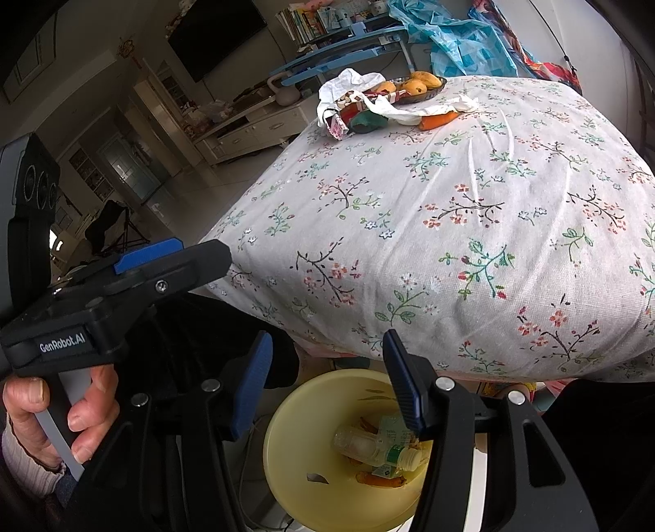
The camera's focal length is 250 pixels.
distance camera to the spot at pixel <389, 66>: 1.08m
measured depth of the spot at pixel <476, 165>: 0.17m
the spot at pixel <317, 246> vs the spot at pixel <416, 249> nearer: The spot at pixel <416, 249>
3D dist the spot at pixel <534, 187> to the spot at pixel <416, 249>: 0.11m
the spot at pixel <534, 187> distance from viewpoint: 0.13m
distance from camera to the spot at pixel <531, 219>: 0.12m
